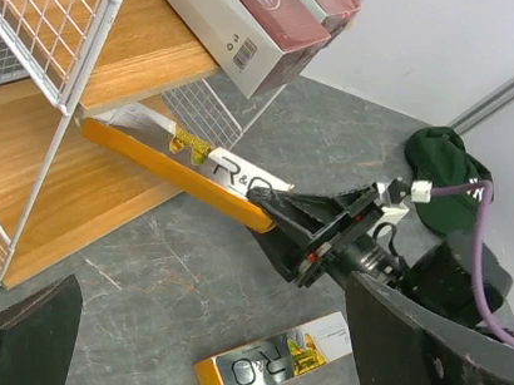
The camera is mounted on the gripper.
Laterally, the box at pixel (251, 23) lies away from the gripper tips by 2 cm right.
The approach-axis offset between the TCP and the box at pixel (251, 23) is 18 cm.
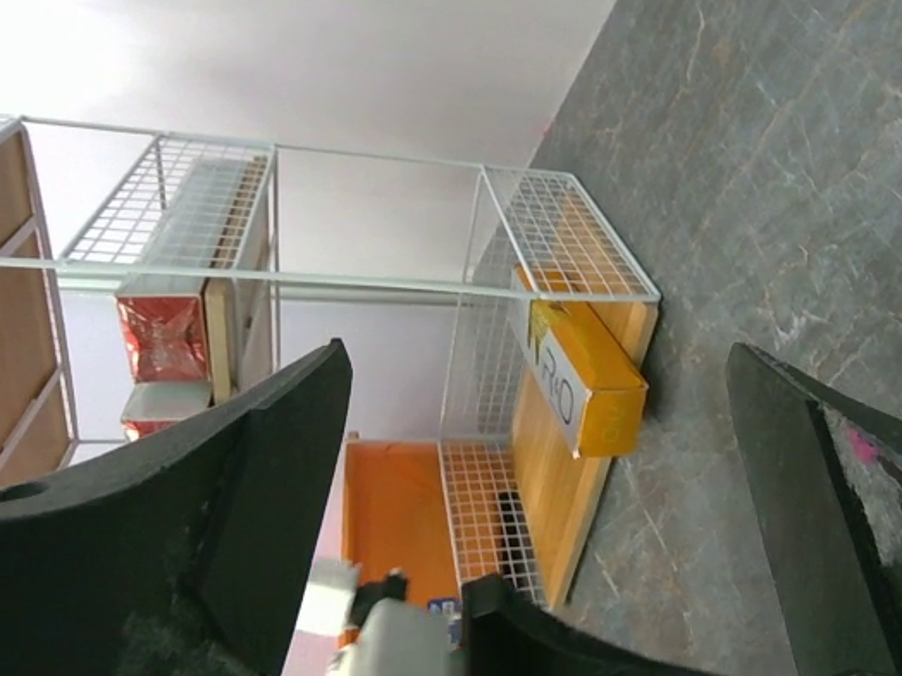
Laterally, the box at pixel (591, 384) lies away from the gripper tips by 3 cm right.
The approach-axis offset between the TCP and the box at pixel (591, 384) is 12 cm.
